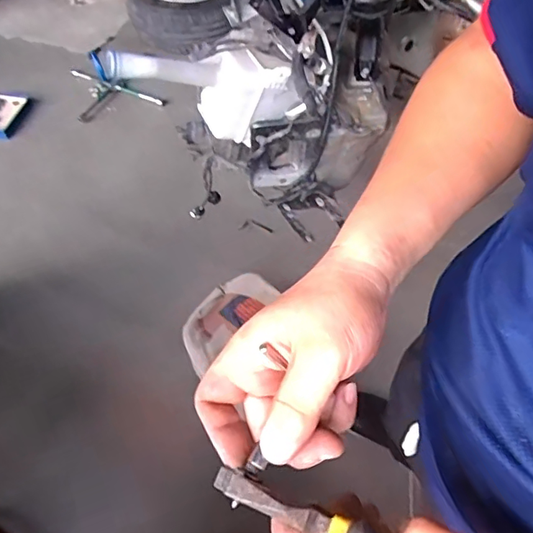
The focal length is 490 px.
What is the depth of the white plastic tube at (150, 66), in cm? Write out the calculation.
Endpoints: (100, 64), (216, 80)
Actual size ≈ 20.2 cm
Size in pixels = √((216 - 100)² + (80 - 64)²) = 117 px
Distance from the camera = focal length × actual size / size in pixels = 490 × 20.2 / 117 = 84.6 cm
